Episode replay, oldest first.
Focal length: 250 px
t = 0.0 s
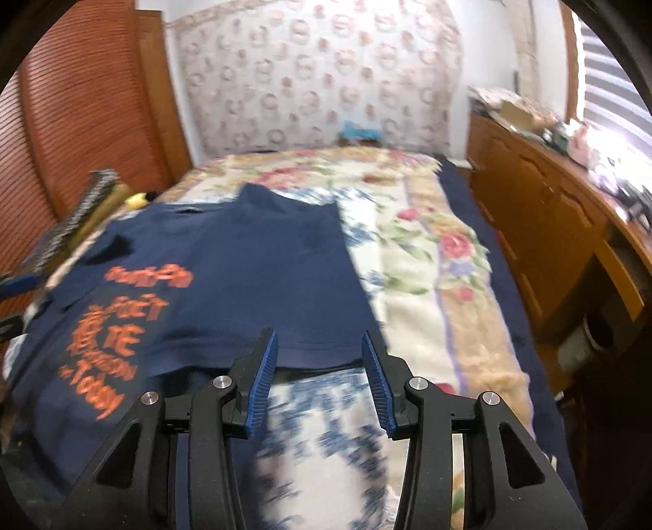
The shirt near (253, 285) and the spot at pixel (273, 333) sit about 131 mm from each other.
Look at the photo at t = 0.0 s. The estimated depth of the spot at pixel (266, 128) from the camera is 1870 mm.
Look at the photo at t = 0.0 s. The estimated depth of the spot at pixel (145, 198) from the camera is 821 mm.
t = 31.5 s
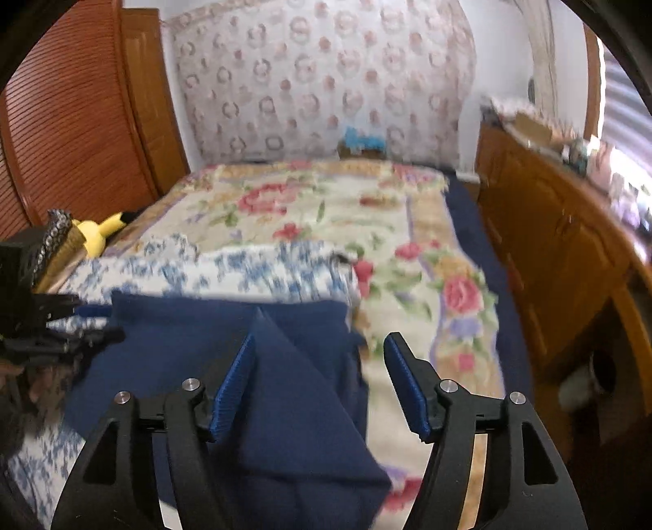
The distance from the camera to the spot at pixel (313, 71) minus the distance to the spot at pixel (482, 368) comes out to 974 mm.
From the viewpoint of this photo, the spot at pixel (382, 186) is 1009 mm away.
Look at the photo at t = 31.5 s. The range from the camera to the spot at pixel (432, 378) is 79 mm.
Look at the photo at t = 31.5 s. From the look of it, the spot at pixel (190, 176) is 1230 mm from the camera.
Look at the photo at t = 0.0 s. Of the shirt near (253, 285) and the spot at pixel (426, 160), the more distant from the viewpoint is the spot at pixel (426, 160).
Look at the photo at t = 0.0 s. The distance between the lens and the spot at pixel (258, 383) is 78 mm.
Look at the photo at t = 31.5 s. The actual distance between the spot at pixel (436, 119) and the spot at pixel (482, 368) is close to 1717 mm.
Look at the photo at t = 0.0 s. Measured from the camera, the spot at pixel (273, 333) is 108 mm away.
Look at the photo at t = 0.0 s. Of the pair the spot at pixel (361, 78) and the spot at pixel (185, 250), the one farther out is the spot at pixel (361, 78).
